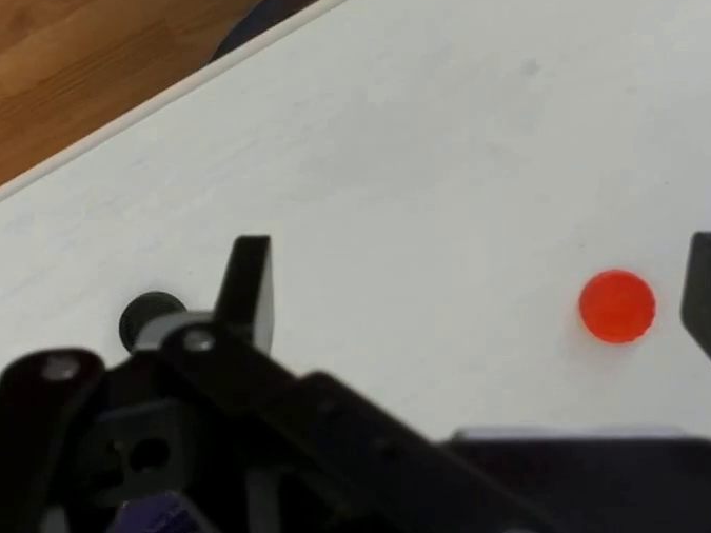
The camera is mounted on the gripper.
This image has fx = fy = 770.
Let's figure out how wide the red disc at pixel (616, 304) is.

3.3cm.

